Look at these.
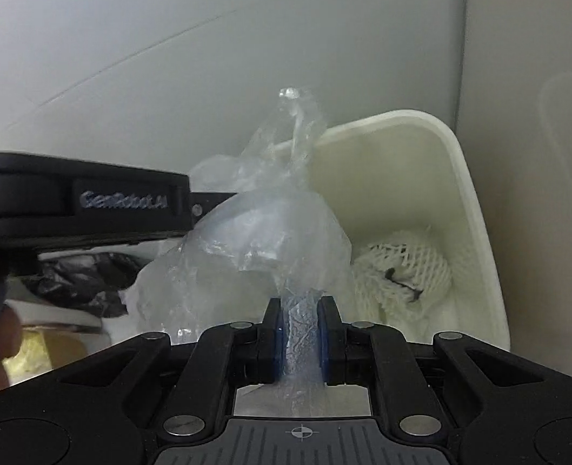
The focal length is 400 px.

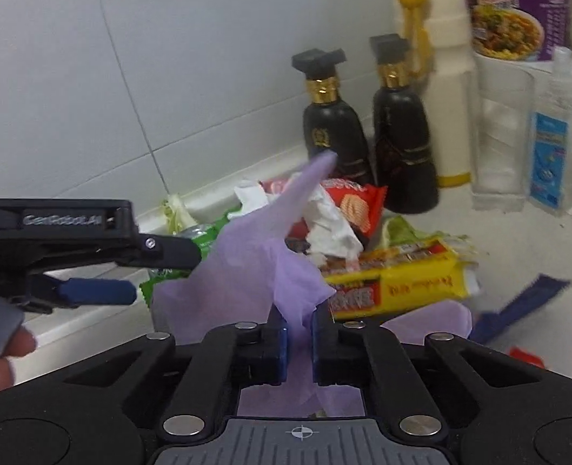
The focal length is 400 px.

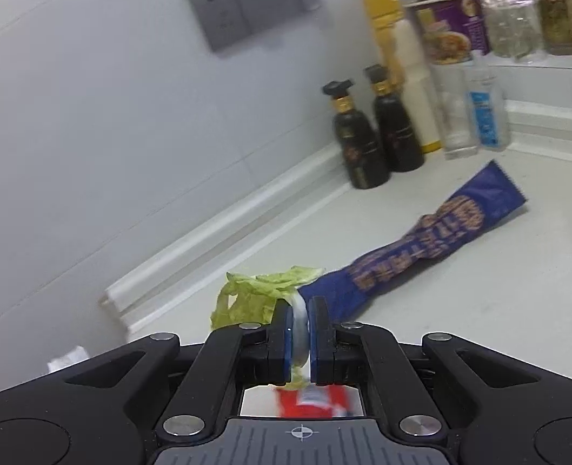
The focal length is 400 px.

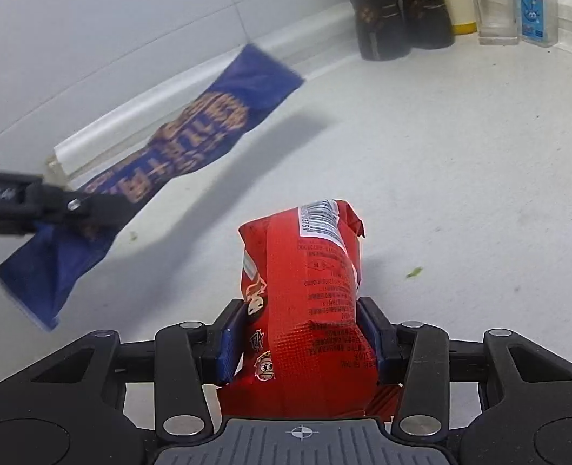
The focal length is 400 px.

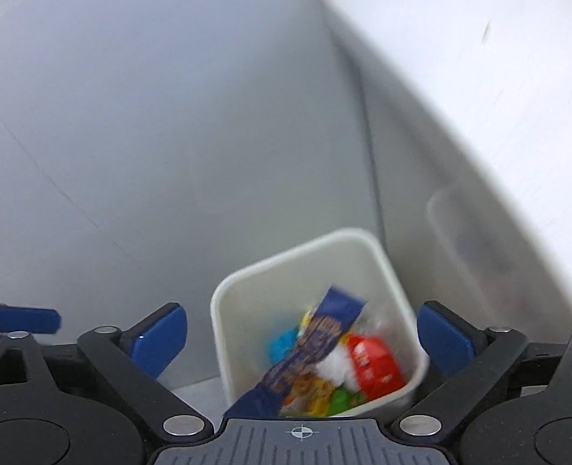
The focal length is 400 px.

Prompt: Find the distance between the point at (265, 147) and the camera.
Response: Roughly 40.3 centimetres.

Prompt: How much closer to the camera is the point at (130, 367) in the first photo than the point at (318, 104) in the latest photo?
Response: 30.2 centimetres.

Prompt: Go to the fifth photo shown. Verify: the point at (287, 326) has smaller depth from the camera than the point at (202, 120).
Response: No.

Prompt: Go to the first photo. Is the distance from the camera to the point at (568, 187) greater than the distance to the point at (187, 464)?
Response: Yes.

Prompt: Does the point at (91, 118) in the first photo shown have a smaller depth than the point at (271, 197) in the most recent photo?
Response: Yes.

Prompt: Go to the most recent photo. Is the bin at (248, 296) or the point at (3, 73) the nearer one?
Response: The point at (3, 73).

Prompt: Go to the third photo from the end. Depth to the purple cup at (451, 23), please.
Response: Roughly 50.3 centimetres.

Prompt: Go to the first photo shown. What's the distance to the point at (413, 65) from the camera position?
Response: Roughly 28.4 centimetres.

